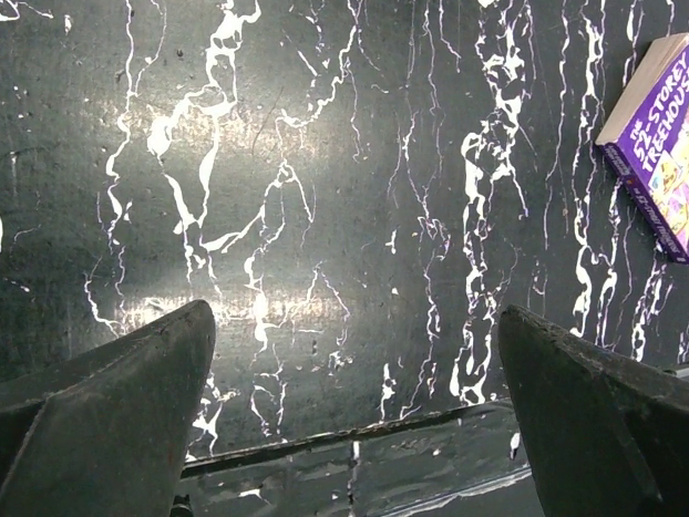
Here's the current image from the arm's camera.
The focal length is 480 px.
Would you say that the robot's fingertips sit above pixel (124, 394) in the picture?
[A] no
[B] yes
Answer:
[B]
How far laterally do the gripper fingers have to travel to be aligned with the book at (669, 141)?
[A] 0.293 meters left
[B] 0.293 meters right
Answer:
[B]
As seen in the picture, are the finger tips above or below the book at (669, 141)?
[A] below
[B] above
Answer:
[A]
